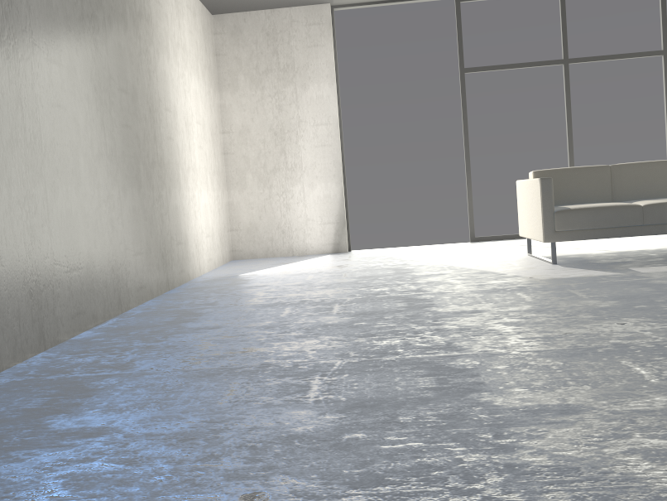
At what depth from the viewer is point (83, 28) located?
3830 millimetres

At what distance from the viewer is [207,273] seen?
624 cm

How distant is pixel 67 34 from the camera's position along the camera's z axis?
3600 mm

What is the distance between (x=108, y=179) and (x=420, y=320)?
6.44 feet

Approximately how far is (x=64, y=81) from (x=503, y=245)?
179 inches

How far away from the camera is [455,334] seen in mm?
2863

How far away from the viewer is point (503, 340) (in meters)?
2.70

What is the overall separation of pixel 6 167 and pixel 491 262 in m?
3.58

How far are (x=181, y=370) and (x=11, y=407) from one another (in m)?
0.57

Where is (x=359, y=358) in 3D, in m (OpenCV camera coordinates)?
(0.09, 0.38, 2.57)

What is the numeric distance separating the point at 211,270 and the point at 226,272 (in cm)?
38

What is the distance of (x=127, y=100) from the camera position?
4.47 m

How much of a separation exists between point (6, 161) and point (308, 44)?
16.0 feet

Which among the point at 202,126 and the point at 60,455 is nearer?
the point at 60,455

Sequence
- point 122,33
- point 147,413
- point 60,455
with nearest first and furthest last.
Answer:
1. point 60,455
2. point 147,413
3. point 122,33

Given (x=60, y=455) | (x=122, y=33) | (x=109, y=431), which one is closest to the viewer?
(x=60, y=455)

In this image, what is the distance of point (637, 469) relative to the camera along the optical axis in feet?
4.71

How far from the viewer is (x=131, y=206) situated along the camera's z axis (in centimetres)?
441

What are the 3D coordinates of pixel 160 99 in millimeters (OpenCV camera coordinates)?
(-1247, -1083, 5218)

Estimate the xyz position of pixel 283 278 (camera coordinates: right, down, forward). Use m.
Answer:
(-0.37, 0.21, 5.39)

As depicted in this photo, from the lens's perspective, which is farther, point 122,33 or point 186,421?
point 122,33

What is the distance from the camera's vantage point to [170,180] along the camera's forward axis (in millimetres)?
5342

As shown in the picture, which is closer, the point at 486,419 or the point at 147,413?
the point at 486,419
